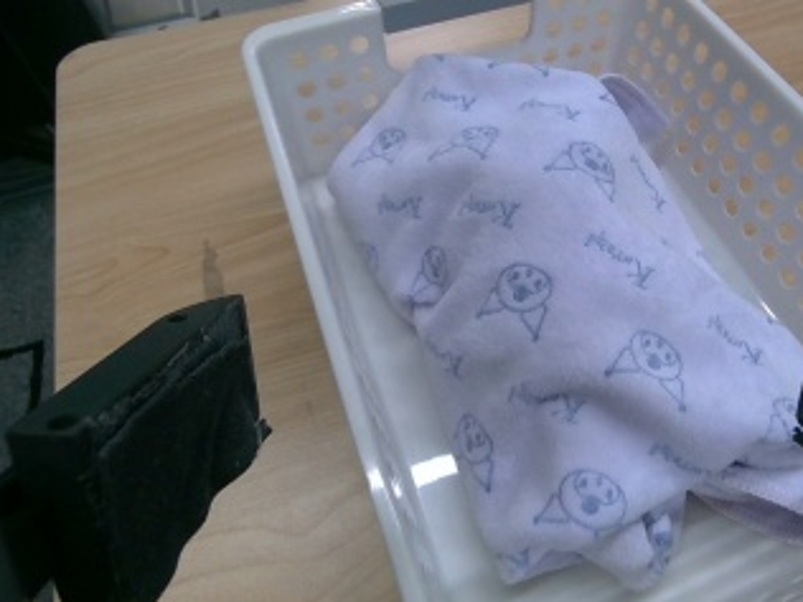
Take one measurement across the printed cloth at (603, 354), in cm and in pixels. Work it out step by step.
True size ~ 21.5 cm
Opposite edges: (472, 58), (679, 525)
Apparent size = sqrt((679 - 472)**2 + (525 - 58)**2) = 511 px
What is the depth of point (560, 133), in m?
0.217
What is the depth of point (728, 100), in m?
0.262
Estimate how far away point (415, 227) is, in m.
0.235
